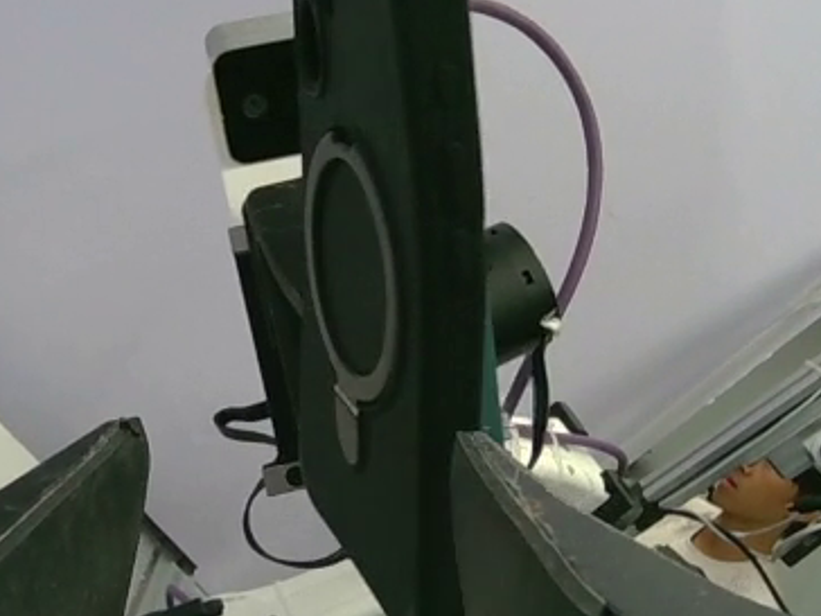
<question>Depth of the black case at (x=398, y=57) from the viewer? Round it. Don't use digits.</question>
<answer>Thirteen centimetres.</answer>
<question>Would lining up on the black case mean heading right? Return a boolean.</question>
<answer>True</answer>
